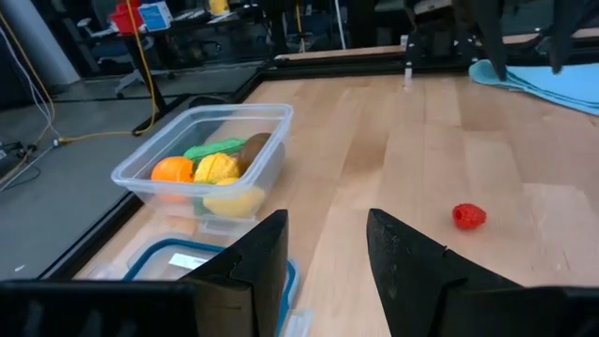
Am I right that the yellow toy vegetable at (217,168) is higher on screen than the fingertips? yes
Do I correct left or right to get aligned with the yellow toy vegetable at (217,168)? left
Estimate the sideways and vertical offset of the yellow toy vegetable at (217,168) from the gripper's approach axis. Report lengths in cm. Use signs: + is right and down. [-10.6, 5.7]
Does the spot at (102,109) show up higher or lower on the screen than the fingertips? higher
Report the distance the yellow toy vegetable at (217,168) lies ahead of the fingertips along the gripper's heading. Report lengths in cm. 22.5
